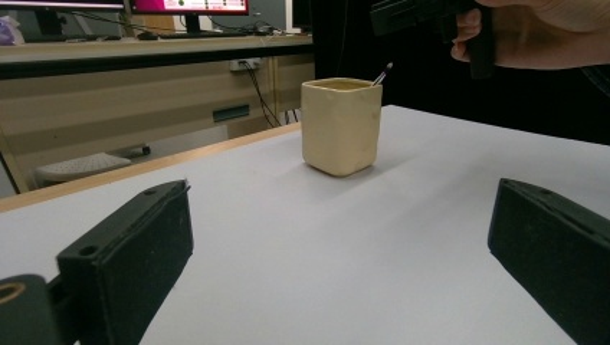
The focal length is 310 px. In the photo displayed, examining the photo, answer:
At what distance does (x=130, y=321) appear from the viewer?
67mm

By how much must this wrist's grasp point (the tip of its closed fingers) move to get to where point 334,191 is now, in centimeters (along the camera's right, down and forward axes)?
(2.4, 1.5, 25.4)

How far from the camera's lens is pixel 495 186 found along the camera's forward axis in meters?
0.373

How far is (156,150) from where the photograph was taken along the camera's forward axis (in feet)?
6.940

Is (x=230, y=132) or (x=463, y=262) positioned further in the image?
(x=230, y=132)

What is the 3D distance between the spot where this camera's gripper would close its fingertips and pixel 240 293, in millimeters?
151

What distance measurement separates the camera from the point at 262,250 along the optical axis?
272 millimetres

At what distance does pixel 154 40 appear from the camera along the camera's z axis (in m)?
1.342

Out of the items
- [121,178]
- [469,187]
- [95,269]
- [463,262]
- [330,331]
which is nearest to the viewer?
[95,269]

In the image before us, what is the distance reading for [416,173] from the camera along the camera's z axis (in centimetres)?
41.0

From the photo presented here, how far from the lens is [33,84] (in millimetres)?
1087

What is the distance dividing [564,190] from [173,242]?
0.438m

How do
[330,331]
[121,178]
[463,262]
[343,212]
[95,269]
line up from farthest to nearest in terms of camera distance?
[121,178], [343,212], [463,262], [330,331], [95,269]

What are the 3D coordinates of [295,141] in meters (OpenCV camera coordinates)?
(-0.017, -0.053, 0.530)

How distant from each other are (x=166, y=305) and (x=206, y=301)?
0.028 metres

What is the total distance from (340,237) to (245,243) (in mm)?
87

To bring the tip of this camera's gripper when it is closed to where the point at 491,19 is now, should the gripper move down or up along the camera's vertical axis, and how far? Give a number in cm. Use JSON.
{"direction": "up", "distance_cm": 17.6}

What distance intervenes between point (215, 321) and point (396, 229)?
0.588 ft

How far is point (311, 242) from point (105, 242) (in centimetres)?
23.0

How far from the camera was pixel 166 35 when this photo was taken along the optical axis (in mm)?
1485

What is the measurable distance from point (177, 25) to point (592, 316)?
2.155 metres

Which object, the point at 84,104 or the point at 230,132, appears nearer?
the point at 84,104

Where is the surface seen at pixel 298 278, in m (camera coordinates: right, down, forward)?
(-0.005, 0.082, 0.242)

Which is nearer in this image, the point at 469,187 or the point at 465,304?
the point at 465,304

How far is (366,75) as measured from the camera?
4.184ft

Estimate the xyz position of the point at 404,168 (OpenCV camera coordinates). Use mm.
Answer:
(135, -5, 423)

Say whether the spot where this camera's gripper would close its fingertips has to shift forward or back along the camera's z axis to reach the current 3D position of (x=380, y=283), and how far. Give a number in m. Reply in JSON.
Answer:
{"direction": "forward", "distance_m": 0.121}
